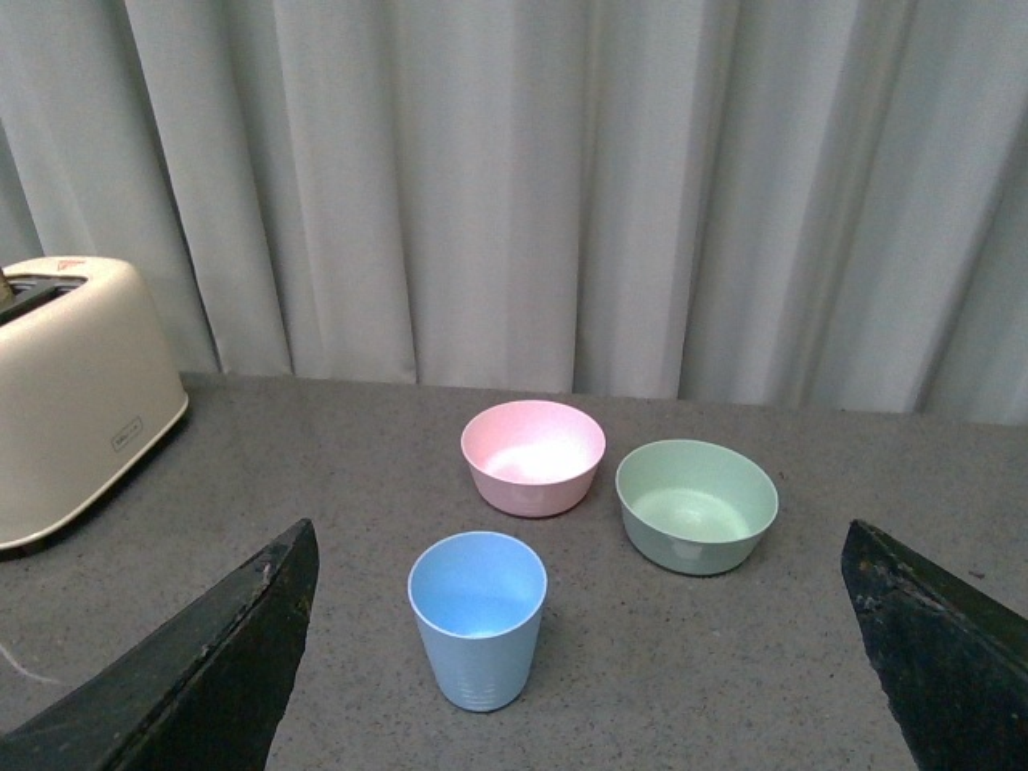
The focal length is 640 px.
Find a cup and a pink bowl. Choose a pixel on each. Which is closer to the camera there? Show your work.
Cup: at (476, 587), depth ≈ 40.2 cm
Pink bowl: at (534, 453), depth ≈ 58.5 cm
Comparison: 40.2 < 58.5
Closer: cup
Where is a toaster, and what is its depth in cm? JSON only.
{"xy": [90, 384], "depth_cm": 50.9}
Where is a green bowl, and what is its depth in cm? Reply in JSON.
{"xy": [697, 501], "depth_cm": 52.6}
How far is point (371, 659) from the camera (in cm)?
40.5
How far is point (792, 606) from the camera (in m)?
0.44
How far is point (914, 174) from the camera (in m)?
0.57
